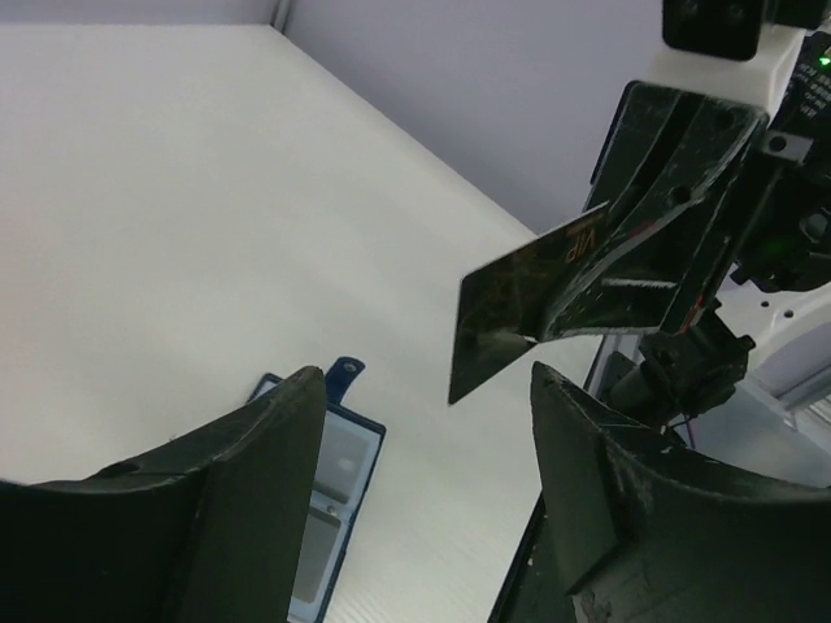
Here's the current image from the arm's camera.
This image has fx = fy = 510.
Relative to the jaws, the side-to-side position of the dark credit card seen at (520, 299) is 0.033 m right.
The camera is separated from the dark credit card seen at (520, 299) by 0.176 m.
